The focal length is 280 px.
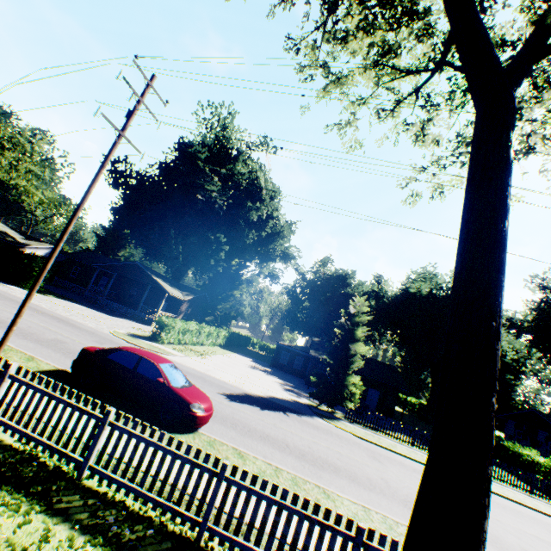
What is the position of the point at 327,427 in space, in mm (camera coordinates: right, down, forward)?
(3007, 8773, 15906)

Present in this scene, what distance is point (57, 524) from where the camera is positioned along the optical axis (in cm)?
412

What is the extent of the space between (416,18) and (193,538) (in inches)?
603

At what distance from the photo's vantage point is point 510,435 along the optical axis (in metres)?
37.8

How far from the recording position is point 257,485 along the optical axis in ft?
22.9

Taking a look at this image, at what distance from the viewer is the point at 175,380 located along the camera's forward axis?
923 cm

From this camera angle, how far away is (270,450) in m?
9.74

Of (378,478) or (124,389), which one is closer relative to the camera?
(124,389)

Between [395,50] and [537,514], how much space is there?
2313 cm

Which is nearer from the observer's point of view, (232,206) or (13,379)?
(13,379)

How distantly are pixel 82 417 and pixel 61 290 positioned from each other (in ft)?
128

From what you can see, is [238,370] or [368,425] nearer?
[368,425]

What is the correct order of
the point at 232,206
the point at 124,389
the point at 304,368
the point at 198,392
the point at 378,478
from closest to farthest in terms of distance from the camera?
the point at 124,389, the point at 198,392, the point at 378,478, the point at 304,368, the point at 232,206

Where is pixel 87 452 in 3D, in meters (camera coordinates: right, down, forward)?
(-3.58, 3.36, 5.24)

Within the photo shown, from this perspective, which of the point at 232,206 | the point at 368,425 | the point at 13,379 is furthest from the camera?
the point at 232,206

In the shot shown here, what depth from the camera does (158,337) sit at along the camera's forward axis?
2242 centimetres

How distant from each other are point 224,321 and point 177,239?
16.2 metres

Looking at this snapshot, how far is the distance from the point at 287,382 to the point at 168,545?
2480 cm

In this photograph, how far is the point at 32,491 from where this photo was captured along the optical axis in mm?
4496

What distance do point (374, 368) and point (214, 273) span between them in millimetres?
28470

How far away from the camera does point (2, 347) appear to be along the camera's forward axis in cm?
902

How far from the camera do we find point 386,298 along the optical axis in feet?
140

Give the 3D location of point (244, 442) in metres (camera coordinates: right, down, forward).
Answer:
(-1.09, 5.82, 9.57)
